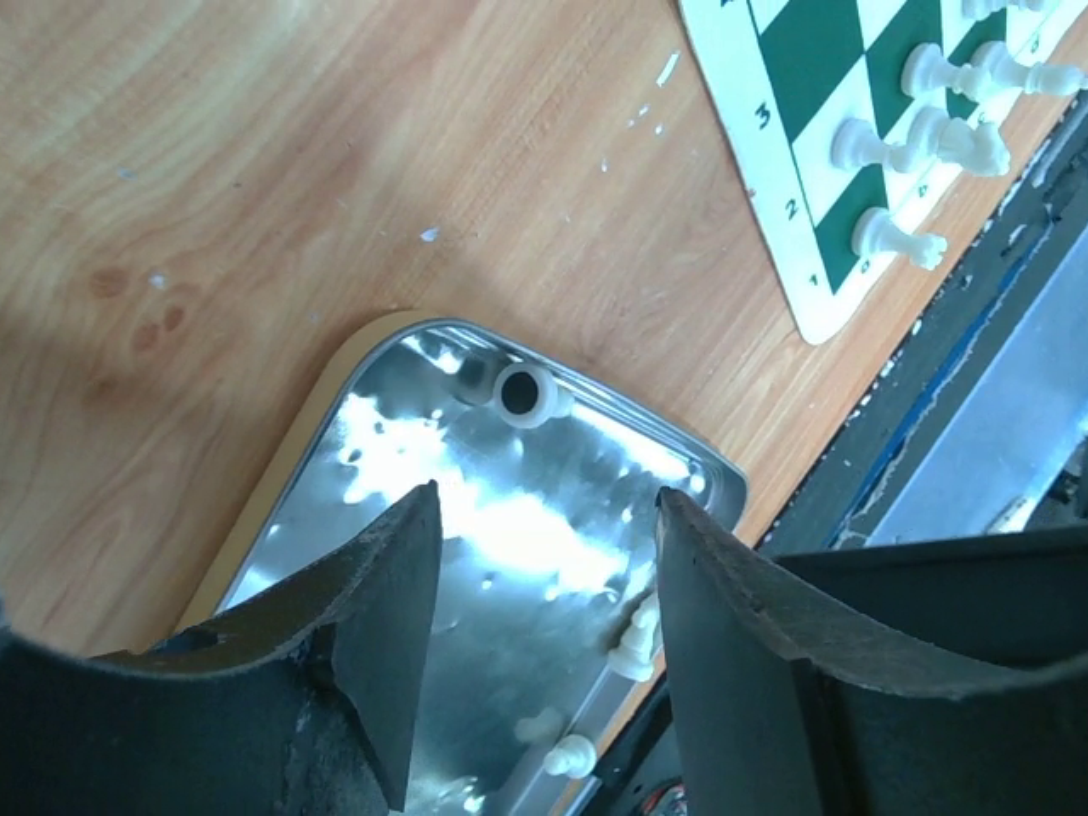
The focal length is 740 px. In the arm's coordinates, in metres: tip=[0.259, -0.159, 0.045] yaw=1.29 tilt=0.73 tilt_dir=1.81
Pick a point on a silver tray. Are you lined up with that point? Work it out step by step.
Silver tray: pixel (549, 485)
Going straight down, the gripper lands at: (455, 425)
Offset right in the image ≈ 0.031 m
Offset up in the image ≈ -0.033 m
Image right, in the arm's axes = (cos(yaw), sin(yaw)) = (cos(1.29), sin(1.29)) = (0.277, 0.961)
Image up, in the arm's axes = (-sin(yaw), cos(yaw)) = (-0.961, 0.277)
Move = offset right * image right + offset up * image up = 0.031 * (0.277, 0.961) + (-0.033) * (-0.961, 0.277) = (0.040, 0.021) m
New position = tip + move = (0.259, -0.159) + (0.040, 0.021) = (0.299, -0.138) m
Distance to move = sqrt(0.040^2 + 0.021^2) = 0.045 m
Lined up (within 0.02 m)? 0.045 >= 0.02, so no
